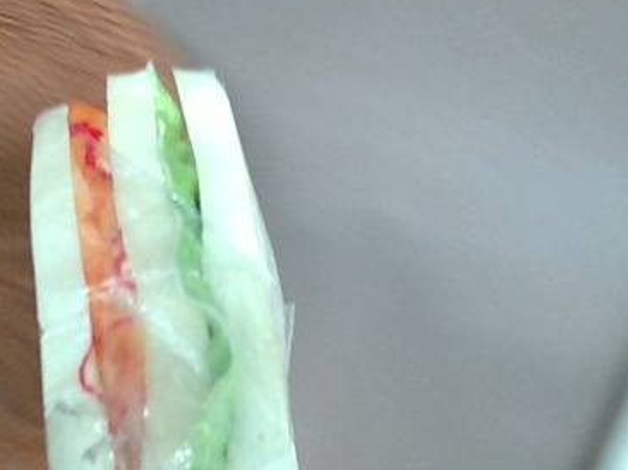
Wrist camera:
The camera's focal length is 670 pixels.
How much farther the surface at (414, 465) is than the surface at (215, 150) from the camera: 0.215 meters.
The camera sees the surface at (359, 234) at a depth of 0.336 meters.
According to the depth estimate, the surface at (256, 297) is 0.121 meters from the camera.
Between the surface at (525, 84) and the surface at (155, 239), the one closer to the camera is the surface at (155, 239).
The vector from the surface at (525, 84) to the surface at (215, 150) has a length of 0.245 meters.
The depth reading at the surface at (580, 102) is 0.339 meters.
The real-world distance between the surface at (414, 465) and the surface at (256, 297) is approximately 0.261 meters.
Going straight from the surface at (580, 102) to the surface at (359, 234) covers 0.130 meters.
